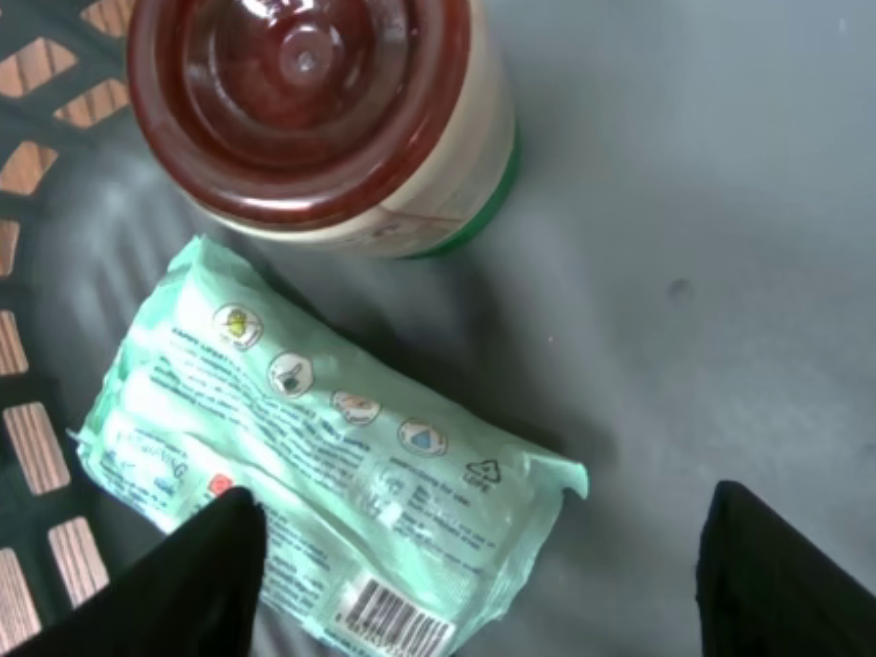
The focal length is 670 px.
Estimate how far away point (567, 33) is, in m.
0.189
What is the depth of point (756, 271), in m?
0.177
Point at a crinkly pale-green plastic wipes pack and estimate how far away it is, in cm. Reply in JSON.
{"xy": [408, 496], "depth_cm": 16.7}
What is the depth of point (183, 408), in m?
0.173
